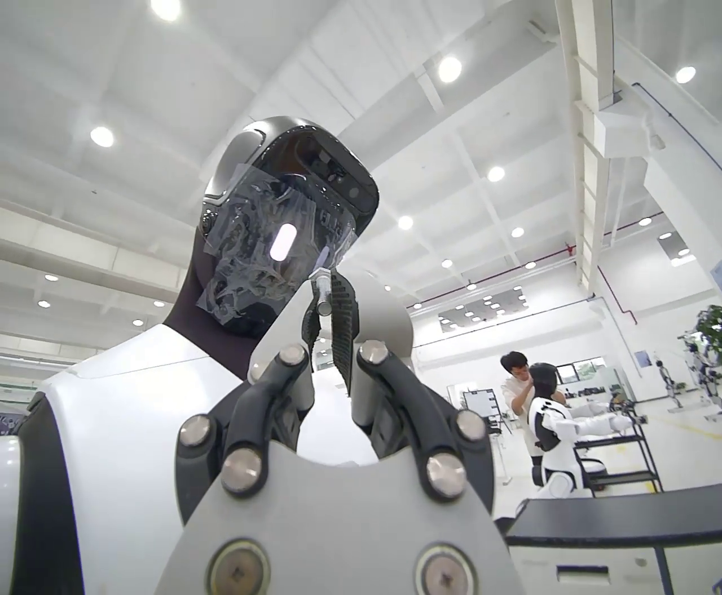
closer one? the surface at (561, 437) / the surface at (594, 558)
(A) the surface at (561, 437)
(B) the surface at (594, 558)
(B) the surface at (594, 558)

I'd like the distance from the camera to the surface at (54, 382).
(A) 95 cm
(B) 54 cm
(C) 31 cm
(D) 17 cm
(D) 17 cm

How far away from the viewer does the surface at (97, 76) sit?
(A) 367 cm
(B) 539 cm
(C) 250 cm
(C) 250 cm

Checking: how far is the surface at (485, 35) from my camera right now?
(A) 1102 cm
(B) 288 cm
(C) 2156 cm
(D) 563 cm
(B) 288 cm

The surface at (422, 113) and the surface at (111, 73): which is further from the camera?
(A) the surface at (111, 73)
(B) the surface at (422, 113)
(B) the surface at (422, 113)

